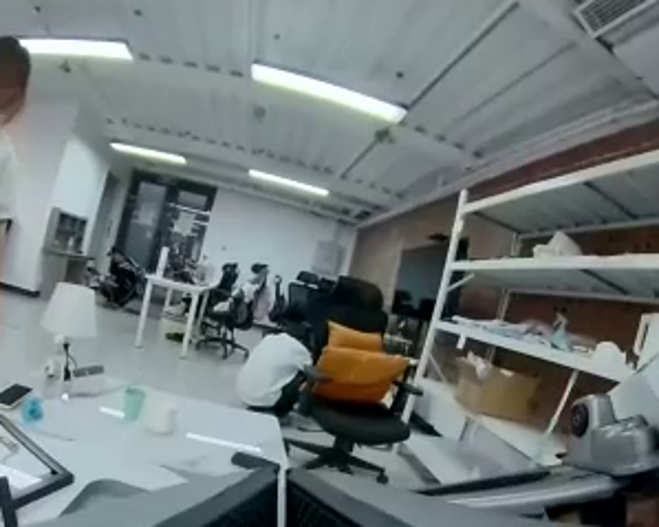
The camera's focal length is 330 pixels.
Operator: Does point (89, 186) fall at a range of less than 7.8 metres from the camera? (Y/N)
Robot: Y
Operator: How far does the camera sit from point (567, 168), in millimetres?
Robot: I'd say 2382 millimetres.
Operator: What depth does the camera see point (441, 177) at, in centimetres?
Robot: Approximately 431.5 centimetres.
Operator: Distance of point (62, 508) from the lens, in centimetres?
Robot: Somewhere near 25.5 centimetres.
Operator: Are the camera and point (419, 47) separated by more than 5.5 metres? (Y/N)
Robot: N
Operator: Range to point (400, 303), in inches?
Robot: Close to 145.0 inches.
